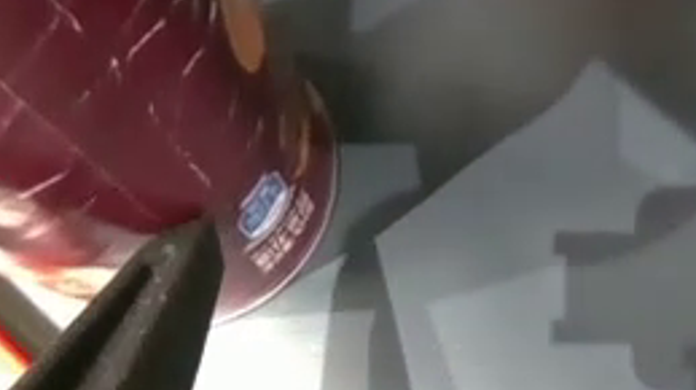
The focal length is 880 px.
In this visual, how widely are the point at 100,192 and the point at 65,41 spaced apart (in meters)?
0.028

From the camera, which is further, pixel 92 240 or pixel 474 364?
pixel 474 364

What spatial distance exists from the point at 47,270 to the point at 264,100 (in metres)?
0.039

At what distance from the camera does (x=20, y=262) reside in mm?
129

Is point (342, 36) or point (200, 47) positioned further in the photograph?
point (342, 36)

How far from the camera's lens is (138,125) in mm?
109

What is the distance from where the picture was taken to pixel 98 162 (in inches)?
4.34

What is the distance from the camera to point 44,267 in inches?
5.23

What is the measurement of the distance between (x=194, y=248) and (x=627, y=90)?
0.126m

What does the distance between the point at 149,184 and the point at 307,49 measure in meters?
0.105

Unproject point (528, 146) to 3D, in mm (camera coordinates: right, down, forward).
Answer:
(42, -11, 205)

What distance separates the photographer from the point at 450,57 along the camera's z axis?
0.703 ft

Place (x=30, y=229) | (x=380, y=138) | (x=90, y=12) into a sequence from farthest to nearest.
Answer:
(x=380, y=138) → (x=30, y=229) → (x=90, y=12)

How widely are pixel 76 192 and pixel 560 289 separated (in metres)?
0.114

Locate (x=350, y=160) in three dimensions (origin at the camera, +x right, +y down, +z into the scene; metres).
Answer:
(0.001, -0.008, 0.209)

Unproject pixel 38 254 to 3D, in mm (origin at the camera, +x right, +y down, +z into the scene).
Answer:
(-40, 8, 127)

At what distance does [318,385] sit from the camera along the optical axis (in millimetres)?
192

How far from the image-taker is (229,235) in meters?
0.152

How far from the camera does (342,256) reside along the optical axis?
0.661 feet

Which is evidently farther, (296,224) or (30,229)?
(296,224)

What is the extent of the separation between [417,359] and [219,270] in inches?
2.77

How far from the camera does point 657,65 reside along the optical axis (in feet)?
0.681

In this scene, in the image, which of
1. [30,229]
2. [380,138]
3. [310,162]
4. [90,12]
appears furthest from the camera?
[380,138]
